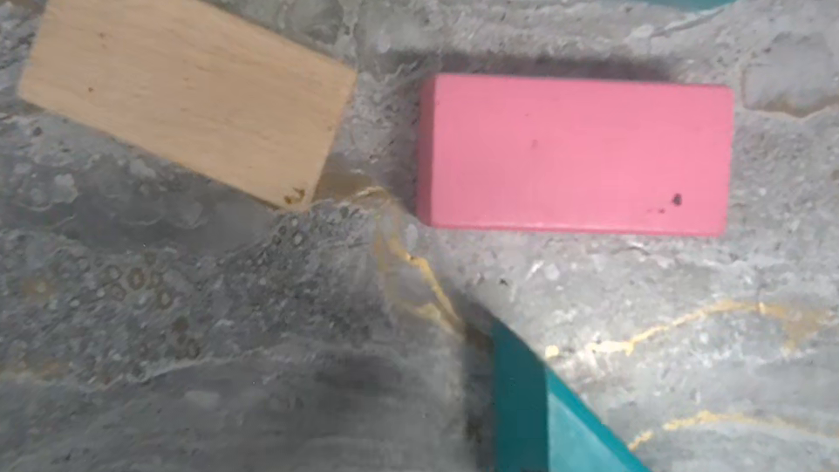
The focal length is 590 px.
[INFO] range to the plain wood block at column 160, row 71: 11.2 cm
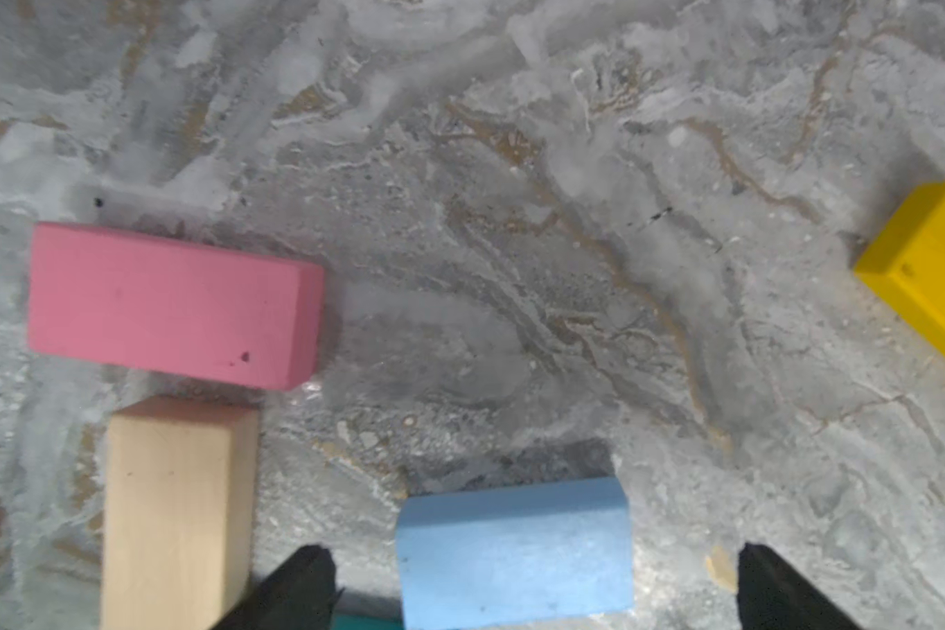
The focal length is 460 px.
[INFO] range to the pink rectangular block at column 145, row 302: 11.0 cm
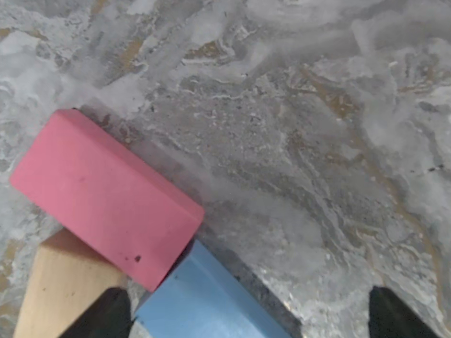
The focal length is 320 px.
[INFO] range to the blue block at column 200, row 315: 11.2 cm
